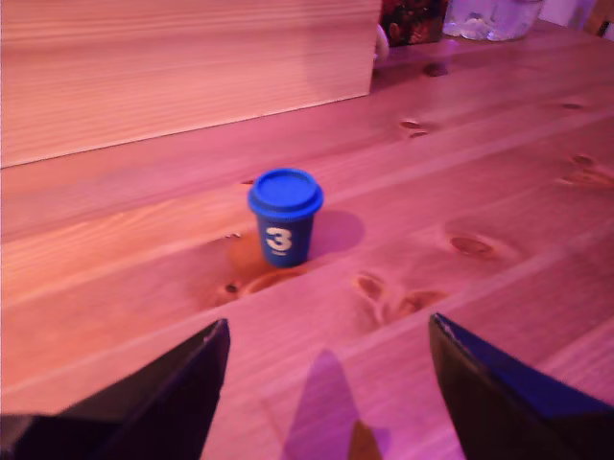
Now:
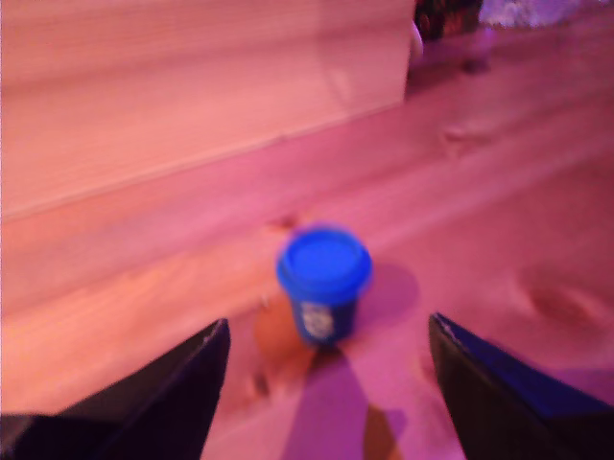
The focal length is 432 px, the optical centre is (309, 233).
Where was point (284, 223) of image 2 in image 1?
hidden
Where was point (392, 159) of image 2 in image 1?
[355, 138]
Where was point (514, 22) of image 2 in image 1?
[475, 35]
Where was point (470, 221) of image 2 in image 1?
[413, 186]
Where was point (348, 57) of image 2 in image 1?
[321, 50]
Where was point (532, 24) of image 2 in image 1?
[491, 37]
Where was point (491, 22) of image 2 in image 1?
[454, 34]
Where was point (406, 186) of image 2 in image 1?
[364, 158]
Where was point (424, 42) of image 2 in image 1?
[391, 46]
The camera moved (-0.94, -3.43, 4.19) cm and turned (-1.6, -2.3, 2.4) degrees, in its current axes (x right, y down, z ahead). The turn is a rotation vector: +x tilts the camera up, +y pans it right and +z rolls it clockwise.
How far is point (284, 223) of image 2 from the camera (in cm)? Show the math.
Match in image 1: hidden, so can't triangulate
Estimated depth ≈ 23.3 cm
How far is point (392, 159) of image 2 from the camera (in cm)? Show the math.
Match in image 1: (355, 138)
Lens distortion: small
Corrected for the turn = (355, 138) rotated by (1.6, 2.3, -2.4) degrees = (369, 123)
Shift in y = 123 - 159 = -36 px
Pixels from centre = 123 - 233 = -110 px
Depth = (focal length · move down - pixels from centre · move ahead) / shift = (432 · (-3.43) - (-110) · 4.19) / (-36) = (-1481.76 - (-460.9)) / (-36) = -1020.86 / (-36) = 28.4 cm
